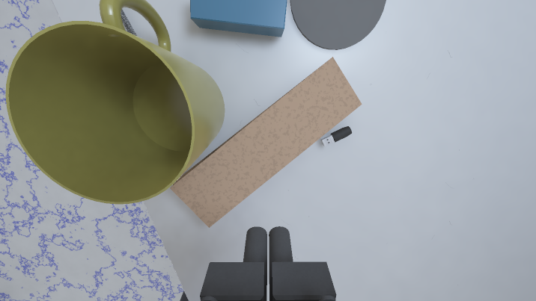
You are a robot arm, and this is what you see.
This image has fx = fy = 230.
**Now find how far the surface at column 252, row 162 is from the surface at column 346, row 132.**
4in.

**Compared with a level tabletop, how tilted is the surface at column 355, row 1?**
0°.

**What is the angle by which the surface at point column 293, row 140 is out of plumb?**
80°.

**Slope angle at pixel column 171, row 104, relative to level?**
0°.

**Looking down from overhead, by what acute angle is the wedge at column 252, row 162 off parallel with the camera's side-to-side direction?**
37°.

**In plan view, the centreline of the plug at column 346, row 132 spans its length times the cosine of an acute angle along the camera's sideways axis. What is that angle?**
26°.

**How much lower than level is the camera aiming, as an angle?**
76°.

